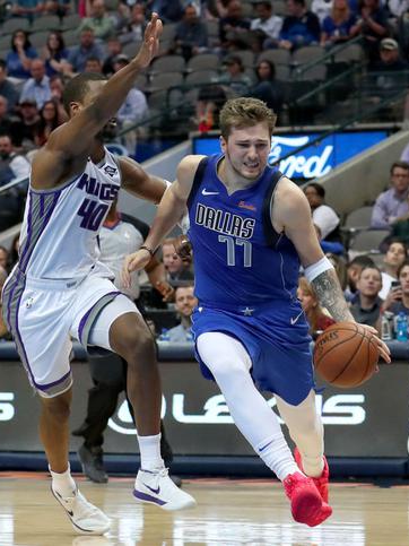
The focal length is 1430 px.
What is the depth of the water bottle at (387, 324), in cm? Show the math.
Edges: (386, 311), (387, 341)
Real span ≈ 23.2 cm
Span in pixels = √((387 - 386)² + (341 - 311)²) = 30 px
Distance = focal length · real span / span in pixels = 1430 · 23.2 / 30 = 1105.9 cm
